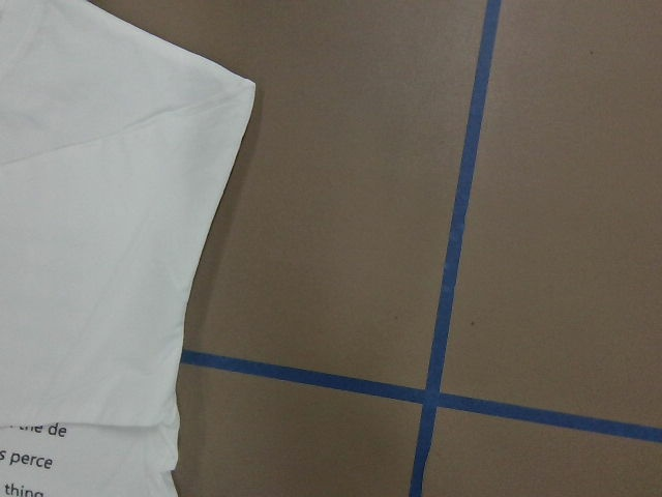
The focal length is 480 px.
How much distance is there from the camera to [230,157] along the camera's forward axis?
0.353 metres

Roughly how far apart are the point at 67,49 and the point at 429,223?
30.3 cm

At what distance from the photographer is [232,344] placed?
0.348m

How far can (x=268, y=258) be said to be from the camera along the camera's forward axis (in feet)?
1.146

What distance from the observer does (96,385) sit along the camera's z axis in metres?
0.345

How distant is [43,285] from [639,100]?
1.488ft

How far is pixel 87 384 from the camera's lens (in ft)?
1.133

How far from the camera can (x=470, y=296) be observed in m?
0.342

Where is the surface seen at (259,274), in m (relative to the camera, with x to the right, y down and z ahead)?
(-0.053, 0.020, 0.349)

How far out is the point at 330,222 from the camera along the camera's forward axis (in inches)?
13.72

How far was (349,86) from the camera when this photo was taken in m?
0.353

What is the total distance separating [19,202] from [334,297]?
0.805ft

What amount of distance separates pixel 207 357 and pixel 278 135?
6.74 inches

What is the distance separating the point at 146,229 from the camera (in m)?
0.351

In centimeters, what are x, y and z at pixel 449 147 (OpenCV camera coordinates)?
(8.5, -7.2, 34.8)

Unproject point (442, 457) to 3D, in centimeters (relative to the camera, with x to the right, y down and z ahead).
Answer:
(7.7, 14.8, 33.7)

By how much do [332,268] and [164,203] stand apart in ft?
0.435

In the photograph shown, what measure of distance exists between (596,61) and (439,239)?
6.81 inches
